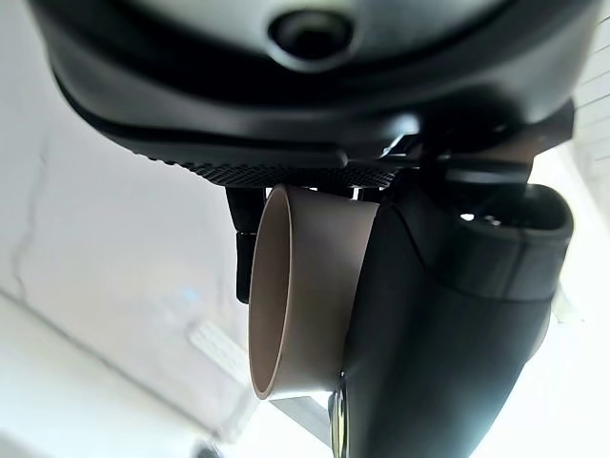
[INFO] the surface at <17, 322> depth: 54.0 centimetres
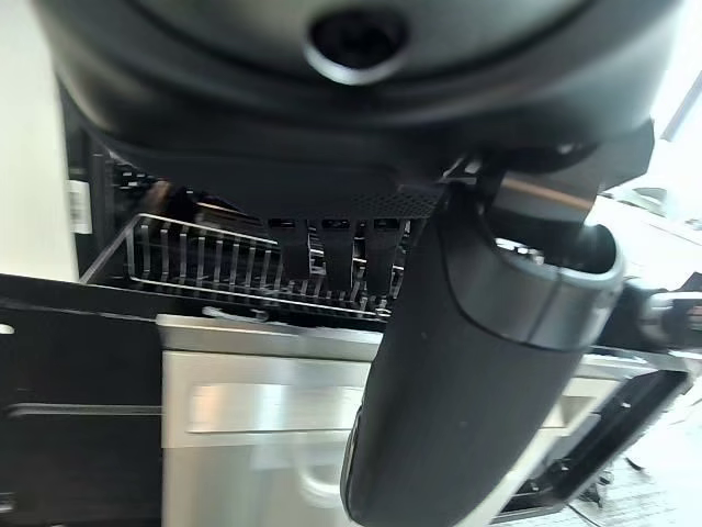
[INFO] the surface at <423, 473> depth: 8.0 centimetres
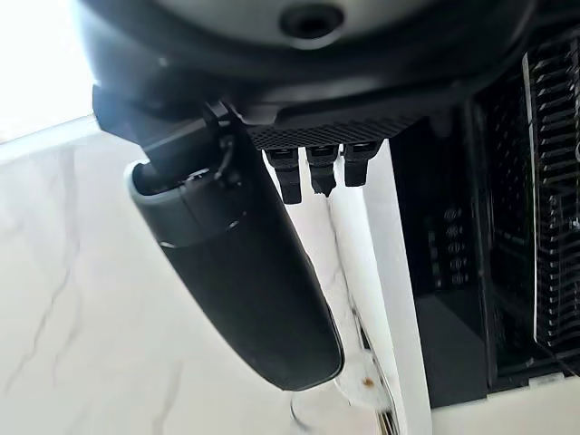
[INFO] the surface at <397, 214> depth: 33.6 centimetres
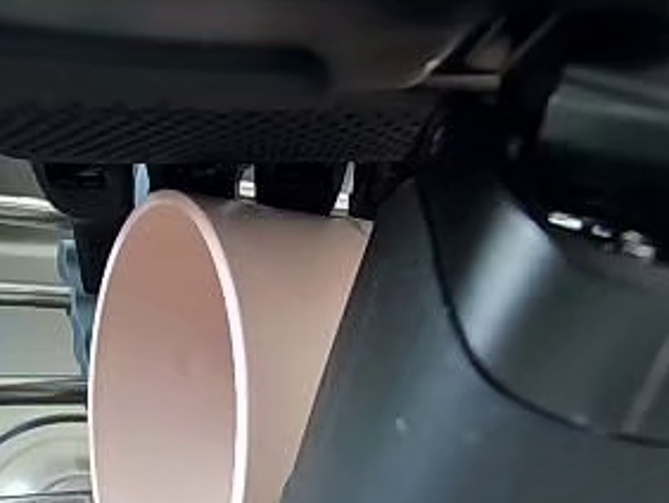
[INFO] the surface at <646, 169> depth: 6.0 centimetres
